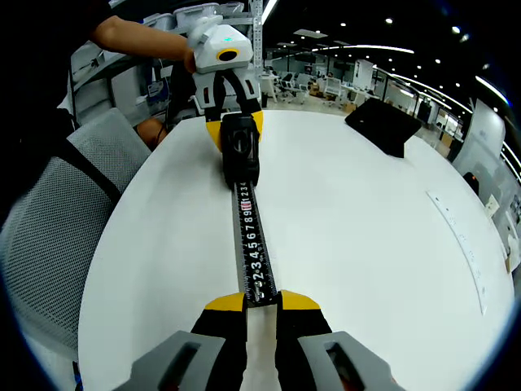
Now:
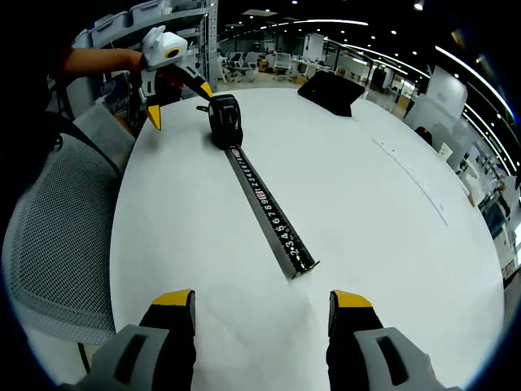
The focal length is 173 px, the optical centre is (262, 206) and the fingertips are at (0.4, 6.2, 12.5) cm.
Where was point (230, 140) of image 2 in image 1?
[242, 176]
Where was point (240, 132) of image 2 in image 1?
[256, 166]
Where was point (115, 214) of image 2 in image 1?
[100, 239]
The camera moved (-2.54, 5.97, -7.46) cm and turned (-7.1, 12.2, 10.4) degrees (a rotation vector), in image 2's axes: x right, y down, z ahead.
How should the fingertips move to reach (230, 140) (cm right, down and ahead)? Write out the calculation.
In image 1: (242, 176)
Lens distortion: small
Corrected for the turn = (242, 176) rotated by (7.1, -12.2, -10.4) degrees = (194, 159)
Disparity in x = 194 − 230 = -36 px
Pixels from centre = 194 − 262 = -68 px
Depth = (focal length × move right − pixels from centre × move ahead) / disparity = (173 × (-2.54) − (-68) × (-7.46)) / (-36) = (-439.42 − 507.28) / (-36) = -946.7 / (-36) = 26.3 cm
Right of the camera ≈ -5.1 cm
Down from the camera ≈ -10.8 cm
Offset = (right, down, depth) − fingertips = (-5.1, -10.8, 26.3) − (0.4, 6.2, 12.5) = (-5.5, -17.0, 13.8) cm
Is that point where the fingertips would close? no
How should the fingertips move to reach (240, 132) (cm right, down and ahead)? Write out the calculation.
In image 1: (256, 166)
Lens distortion: small
Corrected for the turn = (256, 166) rotated by (7.1, -12.2, -10.4) degrees = (208, 146)
Disparity in x = 208 − 240 = -32 px
Pixels from centre = 208 − 262 = -54 px
Depth = (focal length × move right − pixels from centre × move ahead) / disparity = (173 × (-2.54) − (-54) × (-7.46)) / (-32) = (-439.42 − 402.84) / (-32) = -842.26 / (-32) = 26.3 cm
Right of the camera ≈ -3.6 cm
Down from the camera ≈ -12.2 cm
Offset = (right, down, depth) − fingertips = (-3.6, -12.2, 26.3) − (0.4, 6.2, 12.5) = (-4.0, -18.4, 13.8) cm
Is that point where the fingertips would close? no
